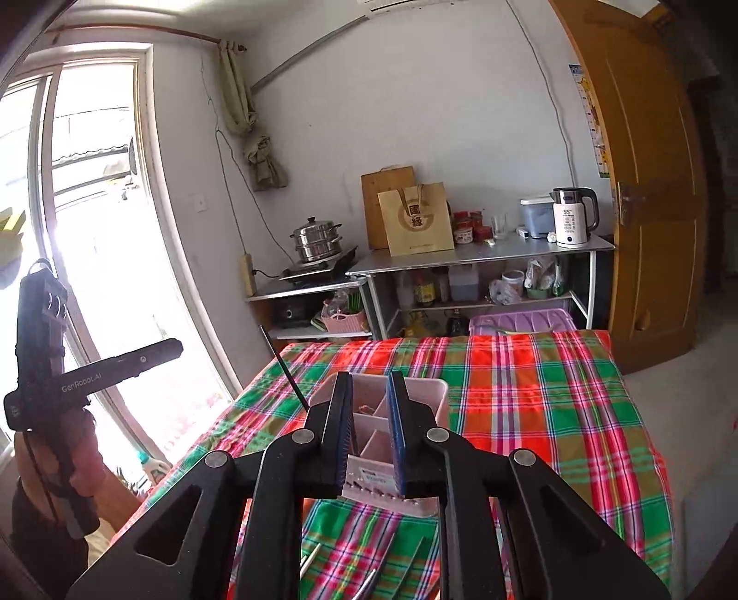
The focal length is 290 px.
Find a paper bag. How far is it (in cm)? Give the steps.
Position in the image: (416, 217)
Edge pixels: (384, 226), (448, 214)
Span in the image = sqrt((448 - 384)^2 + (226 - 214)^2) = 65 px
Physical span: about 30.5 cm
Depth = focal length * physical span / span in the image = 290 * 30.5 / 65 = 136.1 cm
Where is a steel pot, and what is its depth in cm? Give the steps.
Position in the image: (316, 240)
Edge pixels: (295, 246), (336, 230)
Span in the image = sqrt((336 - 295)^2 + (246 - 230)^2) = 44 px
Physical span: about 23.7 cm
Depth = focal length * physical span / span in the image = 290 * 23.7 / 44 = 156.2 cm
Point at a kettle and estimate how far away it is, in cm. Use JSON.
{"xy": [570, 209], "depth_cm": 84.4}
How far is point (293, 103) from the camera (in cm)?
140.8
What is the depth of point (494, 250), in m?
1.12
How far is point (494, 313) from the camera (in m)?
1.42
